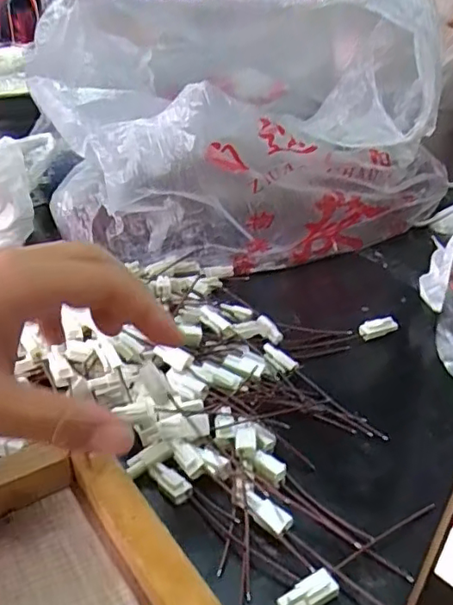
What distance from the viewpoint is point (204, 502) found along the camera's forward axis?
28.6 centimetres

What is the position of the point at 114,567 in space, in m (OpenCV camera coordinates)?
(-0.049, 0.116, 0.251)

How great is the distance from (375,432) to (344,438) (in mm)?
18

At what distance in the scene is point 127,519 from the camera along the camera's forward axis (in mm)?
254

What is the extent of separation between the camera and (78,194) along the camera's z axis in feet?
1.628

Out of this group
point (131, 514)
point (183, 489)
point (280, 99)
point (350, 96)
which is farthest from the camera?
point (280, 99)

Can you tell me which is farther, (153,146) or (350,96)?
(350,96)

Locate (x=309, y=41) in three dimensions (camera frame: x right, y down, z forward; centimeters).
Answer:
(8.5, -26.9, 60.6)

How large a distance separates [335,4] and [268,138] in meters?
0.218

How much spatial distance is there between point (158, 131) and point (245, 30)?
197mm

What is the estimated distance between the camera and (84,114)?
1.502 feet

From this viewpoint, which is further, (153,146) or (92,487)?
(153,146)

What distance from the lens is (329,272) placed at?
537mm

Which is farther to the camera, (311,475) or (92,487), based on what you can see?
(311,475)

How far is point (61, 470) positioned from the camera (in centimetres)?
28.5

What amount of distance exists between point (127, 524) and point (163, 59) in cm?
46.8

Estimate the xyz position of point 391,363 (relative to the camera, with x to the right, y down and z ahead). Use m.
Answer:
(0.117, 0.043, 0.417)

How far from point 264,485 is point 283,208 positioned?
0.245 m

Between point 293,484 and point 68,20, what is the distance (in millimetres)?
429

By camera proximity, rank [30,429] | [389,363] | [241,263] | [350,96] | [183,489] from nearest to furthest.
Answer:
1. [30,429]
2. [183,489]
3. [389,363]
4. [241,263]
5. [350,96]

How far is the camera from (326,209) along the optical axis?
1.604 feet

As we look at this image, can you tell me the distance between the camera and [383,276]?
1.743 feet

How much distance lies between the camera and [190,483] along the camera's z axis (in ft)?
0.960
